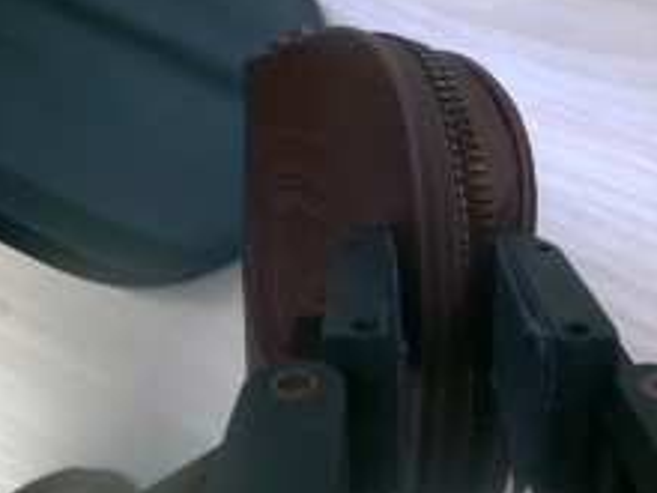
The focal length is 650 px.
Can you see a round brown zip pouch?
yes
